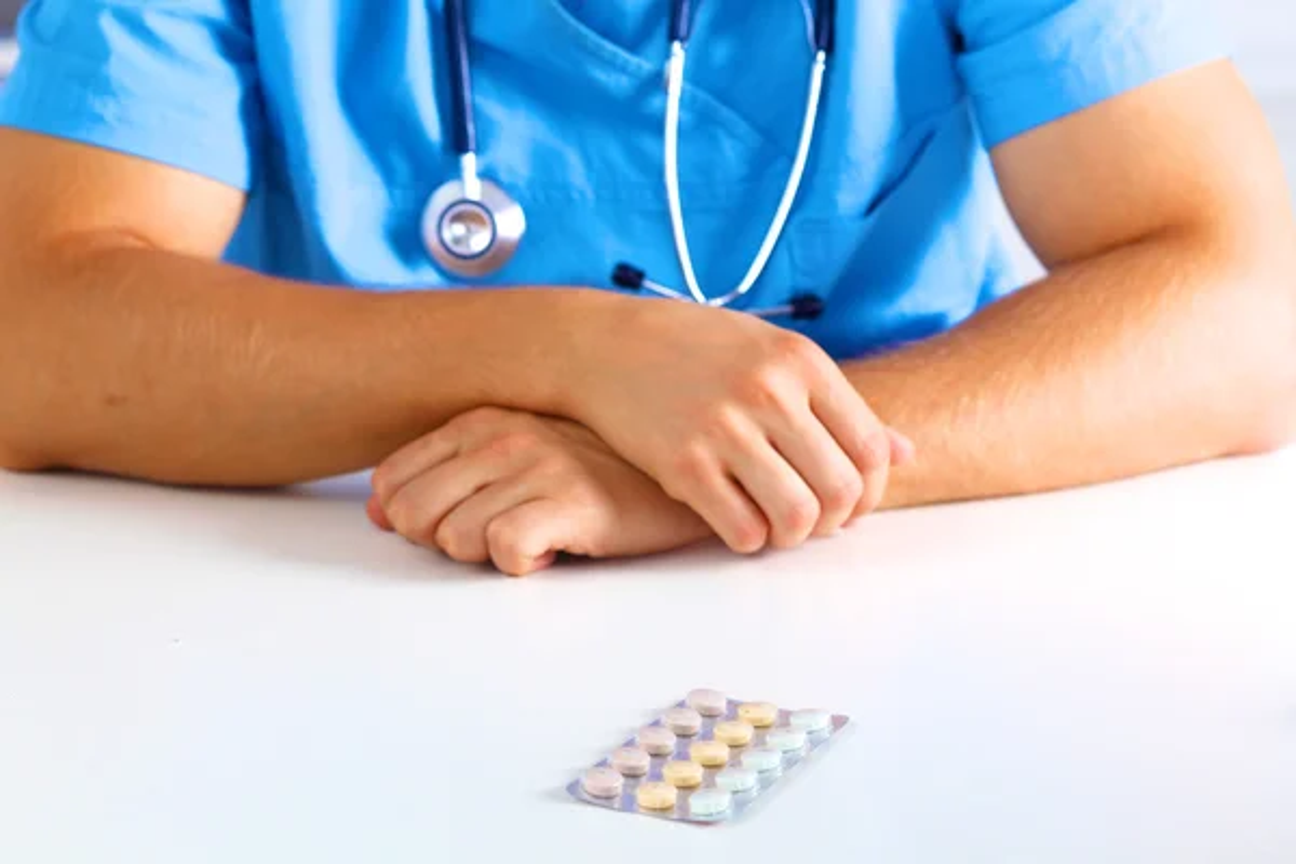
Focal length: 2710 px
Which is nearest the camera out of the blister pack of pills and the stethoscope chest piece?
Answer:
the blister pack of pills
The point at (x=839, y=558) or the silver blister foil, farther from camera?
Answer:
the point at (x=839, y=558)
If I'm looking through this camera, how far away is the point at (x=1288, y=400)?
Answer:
117.5 cm
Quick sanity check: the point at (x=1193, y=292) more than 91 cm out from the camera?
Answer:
yes
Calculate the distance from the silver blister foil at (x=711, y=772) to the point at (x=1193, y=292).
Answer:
42.5 cm
